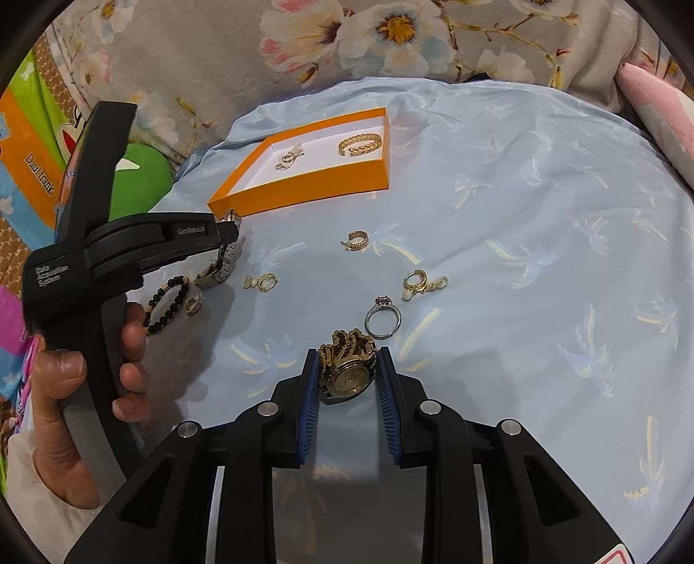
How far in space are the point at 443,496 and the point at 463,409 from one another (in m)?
0.071

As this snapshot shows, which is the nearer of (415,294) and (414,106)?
(415,294)

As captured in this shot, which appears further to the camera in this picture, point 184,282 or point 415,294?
point 184,282

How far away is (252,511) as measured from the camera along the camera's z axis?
0.039m

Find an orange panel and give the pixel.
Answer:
[34, 173]

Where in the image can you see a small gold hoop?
[193,303]

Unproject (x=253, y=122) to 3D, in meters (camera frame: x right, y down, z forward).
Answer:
(-0.190, -0.337, 0.437)

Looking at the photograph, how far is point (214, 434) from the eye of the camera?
0.067 metres

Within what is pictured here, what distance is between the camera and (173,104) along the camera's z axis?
0.408 m

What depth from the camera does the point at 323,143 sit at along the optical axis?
37.0cm

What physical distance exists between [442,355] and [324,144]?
1.177 feet

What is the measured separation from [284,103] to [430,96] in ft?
0.904

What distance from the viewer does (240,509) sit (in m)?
0.039

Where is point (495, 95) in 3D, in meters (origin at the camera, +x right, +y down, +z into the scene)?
(0.238, -0.318, 0.301)

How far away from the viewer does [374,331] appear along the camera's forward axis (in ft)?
0.478

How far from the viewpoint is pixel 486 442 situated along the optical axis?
6.3 centimetres

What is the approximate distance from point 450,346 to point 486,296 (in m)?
0.039

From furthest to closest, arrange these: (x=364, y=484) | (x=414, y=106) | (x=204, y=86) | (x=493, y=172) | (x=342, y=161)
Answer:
1. (x=204, y=86)
2. (x=414, y=106)
3. (x=342, y=161)
4. (x=493, y=172)
5. (x=364, y=484)

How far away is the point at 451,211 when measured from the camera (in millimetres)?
194

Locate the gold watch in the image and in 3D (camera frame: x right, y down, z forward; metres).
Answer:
(347, 372), at (-0.001, 0.035, 0.113)
